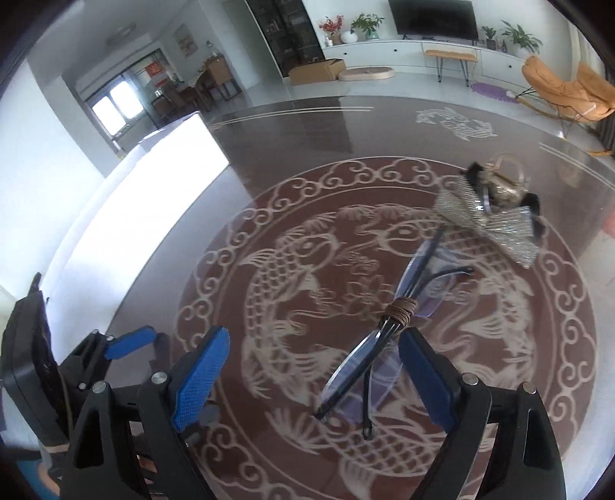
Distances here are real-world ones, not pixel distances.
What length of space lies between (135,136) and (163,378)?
519.0cm

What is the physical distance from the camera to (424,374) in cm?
7.8

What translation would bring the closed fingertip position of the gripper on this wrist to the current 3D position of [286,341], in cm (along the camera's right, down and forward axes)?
(-1.7, 1.3, 1.8)

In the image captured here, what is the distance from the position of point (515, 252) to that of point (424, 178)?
0.350ft

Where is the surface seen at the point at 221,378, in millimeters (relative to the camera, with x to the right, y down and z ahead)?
(-63, 80, 145)

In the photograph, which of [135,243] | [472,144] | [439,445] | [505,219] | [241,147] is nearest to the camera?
[439,445]

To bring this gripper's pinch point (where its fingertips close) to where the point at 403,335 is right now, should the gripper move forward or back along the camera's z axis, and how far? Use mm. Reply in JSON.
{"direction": "back", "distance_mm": 28}

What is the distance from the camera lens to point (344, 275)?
16.0 centimetres

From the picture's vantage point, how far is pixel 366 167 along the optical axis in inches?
8.45

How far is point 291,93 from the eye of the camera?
83.09 inches

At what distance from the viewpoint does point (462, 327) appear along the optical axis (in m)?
0.115

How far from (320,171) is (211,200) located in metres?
0.143

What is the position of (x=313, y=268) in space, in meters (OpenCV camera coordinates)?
(0.001, 0.002, 0.171)

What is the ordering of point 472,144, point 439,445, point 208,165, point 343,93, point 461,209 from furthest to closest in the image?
point 343,93, point 208,165, point 472,144, point 461,209, point 439,445

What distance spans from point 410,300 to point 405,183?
0.112m

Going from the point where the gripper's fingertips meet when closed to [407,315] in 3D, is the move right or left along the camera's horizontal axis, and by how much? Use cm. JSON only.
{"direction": "right", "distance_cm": 5.3}

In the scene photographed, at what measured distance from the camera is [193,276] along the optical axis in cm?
21.0

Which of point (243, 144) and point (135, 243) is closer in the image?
point (135, 243)

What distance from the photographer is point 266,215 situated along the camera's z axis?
0.723 feet

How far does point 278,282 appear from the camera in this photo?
0.572 ft

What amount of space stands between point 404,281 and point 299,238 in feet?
0.295

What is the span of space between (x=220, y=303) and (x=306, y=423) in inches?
4.50

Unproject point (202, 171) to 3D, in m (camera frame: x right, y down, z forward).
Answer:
(-0.158, -0.135, 0.300)

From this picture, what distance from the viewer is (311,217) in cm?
20.0

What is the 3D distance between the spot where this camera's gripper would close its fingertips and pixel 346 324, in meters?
0.023

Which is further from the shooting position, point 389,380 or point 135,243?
point 135,243

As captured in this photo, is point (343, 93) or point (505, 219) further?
point (343, 93)
